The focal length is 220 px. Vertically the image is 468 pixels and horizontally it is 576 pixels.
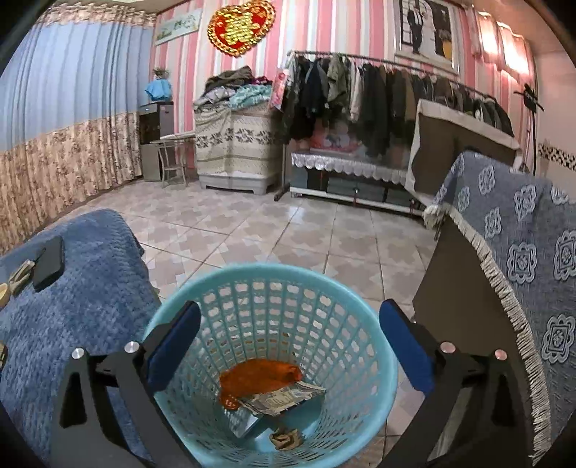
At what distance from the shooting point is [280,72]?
4.689 feet

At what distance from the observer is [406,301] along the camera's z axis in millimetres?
910

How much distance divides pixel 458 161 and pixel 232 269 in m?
0.714

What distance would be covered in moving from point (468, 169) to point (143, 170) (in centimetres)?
320.1

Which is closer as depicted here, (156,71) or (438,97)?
(438,97)

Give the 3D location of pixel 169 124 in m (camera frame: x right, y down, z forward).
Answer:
(-1.508, -1.409, 2.247)

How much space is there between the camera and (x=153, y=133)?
7.073 feet

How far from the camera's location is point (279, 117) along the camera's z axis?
176.9cm

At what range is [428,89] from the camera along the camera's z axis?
47.50 inches

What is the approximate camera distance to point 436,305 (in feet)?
1.944

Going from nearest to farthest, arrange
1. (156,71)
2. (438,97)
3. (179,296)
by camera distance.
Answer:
(179,296), (438,97), (156,71)

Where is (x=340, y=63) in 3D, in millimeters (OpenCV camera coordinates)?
(392, -1323, 1289)

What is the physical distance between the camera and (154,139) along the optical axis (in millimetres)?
2193

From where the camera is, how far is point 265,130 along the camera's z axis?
171.7 centimetres

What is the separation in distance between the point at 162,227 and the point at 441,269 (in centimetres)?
161.7

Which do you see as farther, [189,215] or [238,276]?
[189,215]

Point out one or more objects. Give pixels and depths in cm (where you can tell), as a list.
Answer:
- orange wrapper (259, 378): 32.0 cm
- small brown scrap (286, 439)
- crumpled printed packet (284, 400): 28.5 cm
- light blue mesh wastebasket (274, 346)
- clothes rack (389, 90): 131.1 cm
- grey-blue patterned cloth (511, 259)

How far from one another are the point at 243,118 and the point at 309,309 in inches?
71.47
